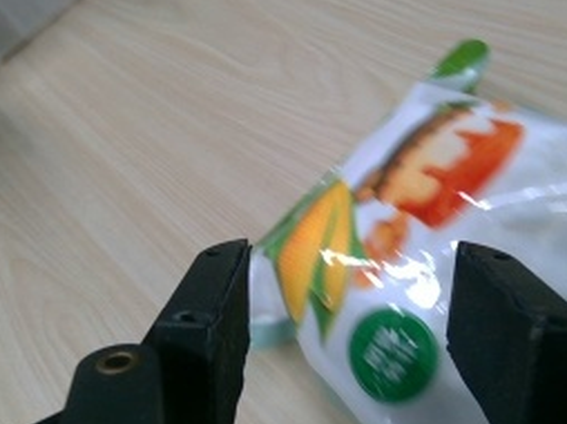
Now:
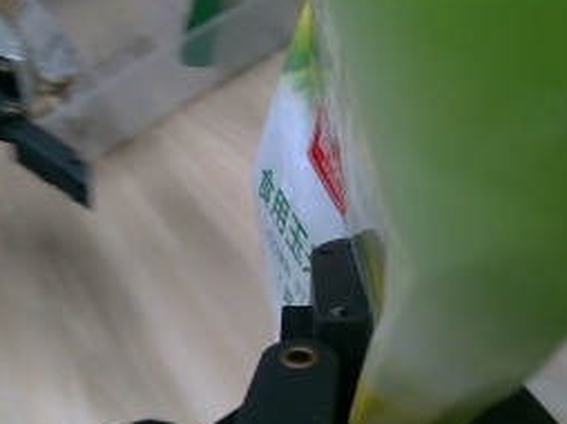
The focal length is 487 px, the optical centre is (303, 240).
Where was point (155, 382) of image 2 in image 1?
[71, 246]
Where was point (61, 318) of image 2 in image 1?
out of view
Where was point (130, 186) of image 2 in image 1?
[34, 83]
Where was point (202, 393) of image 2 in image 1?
[116, 246]
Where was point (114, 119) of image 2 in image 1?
[4, 17]
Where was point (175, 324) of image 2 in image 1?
[86, 193]
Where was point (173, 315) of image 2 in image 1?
[84, 186]
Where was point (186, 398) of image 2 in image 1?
[102, 253]
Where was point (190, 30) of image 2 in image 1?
out of view
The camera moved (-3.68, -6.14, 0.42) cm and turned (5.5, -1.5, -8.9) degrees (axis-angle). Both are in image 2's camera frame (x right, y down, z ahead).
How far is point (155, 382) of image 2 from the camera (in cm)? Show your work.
In image 1: (71, 246)
Lens distortion: small
Corrected for the turn = (71, 246) rotated by (-5.5, 1.5, 8.9) degrees = (84, 258)
Disparity in y = 258 − 382 = -124 px
Pixels from centre = 258 − 240 = 18 px
Depth = (focal length × move down − pixels from centre × move ahead) ÷ disparity = (487 × (-6.14) − 18 × 0.42) ÷ (-124) = (-2990.18 − 7.56) ÷ (-124) = -2997.74 ÷ (-124) = 24.2 cm
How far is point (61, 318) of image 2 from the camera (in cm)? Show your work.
In image 1: out of view, so can't triangulate
Estimated depth ≈ 27.6 cm
